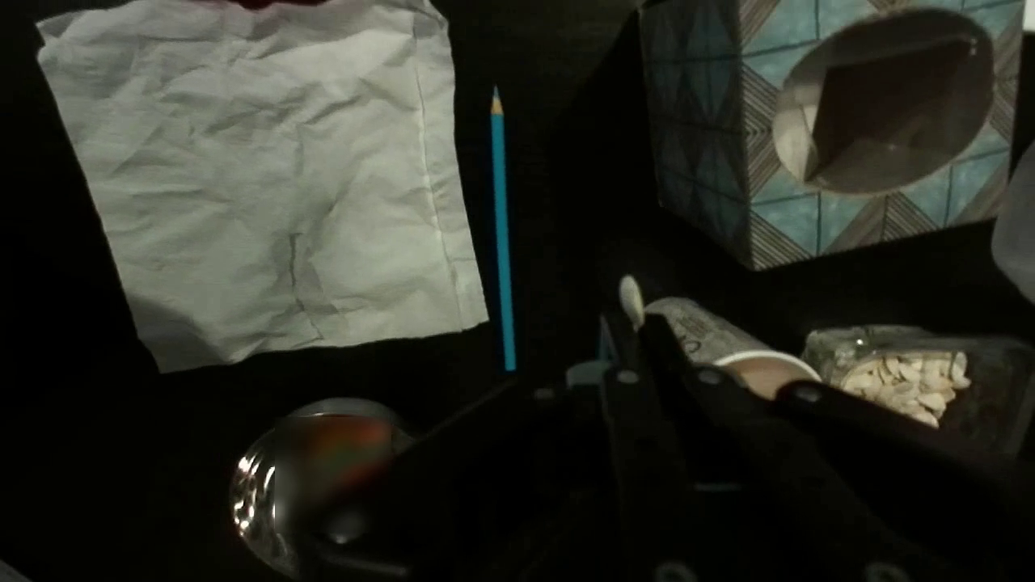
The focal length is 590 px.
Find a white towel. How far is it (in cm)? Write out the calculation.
Pixel: (258, 187)
Edge pixels: (90, 194), (454, 145)
Size in pixels = √((454 − 90)² + (194 − 145)²) = 367 px
Physical size ≈ 20.1 cm
Depth = focal length × physical size / size in pixels = 590 × 20.1 / 367 = 32.3 cm
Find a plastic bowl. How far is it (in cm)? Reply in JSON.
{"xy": [998, 380], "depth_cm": 37.8}
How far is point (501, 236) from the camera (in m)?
0.359
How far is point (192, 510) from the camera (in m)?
0.402
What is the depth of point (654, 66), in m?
0.316
